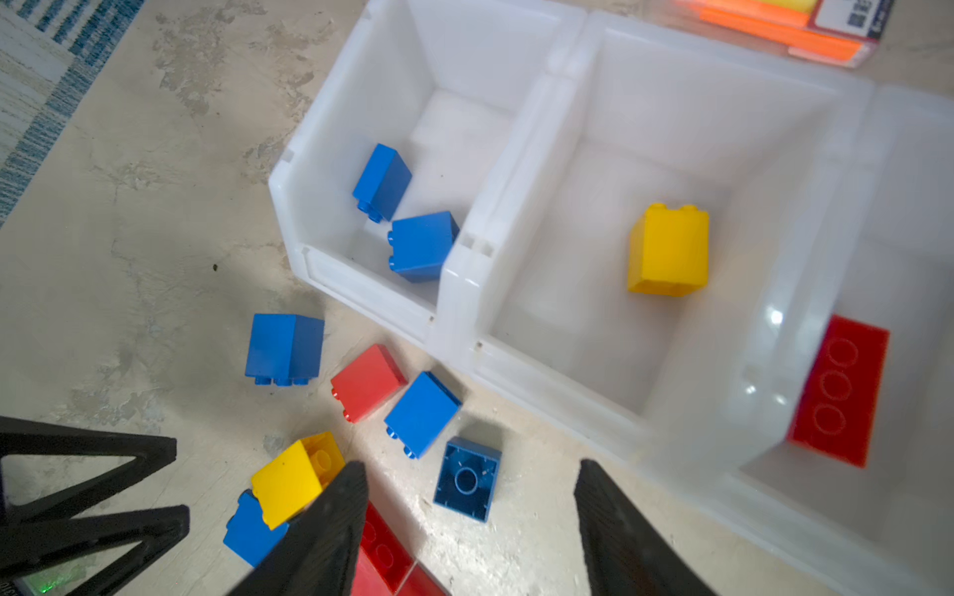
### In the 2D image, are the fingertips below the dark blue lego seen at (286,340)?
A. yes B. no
A. yes

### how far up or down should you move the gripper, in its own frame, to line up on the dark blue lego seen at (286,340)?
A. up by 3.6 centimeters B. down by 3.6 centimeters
B. down by 3.6 centimeters

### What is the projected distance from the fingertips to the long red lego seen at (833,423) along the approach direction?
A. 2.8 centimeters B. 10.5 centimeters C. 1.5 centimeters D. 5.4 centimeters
D. 5.4 centimeters

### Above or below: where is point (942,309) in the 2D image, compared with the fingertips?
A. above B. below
A. above

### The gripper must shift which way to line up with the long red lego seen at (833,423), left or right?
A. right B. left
A. right

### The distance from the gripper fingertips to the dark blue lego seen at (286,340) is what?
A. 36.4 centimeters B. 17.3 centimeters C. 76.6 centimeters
B. 17.3 centimeters

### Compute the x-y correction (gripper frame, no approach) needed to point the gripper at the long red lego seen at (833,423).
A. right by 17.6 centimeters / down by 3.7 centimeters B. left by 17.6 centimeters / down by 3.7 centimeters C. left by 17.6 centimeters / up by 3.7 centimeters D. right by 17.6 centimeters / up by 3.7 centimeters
A. right by 17.6 centimeters / down by 3.7 centimeters

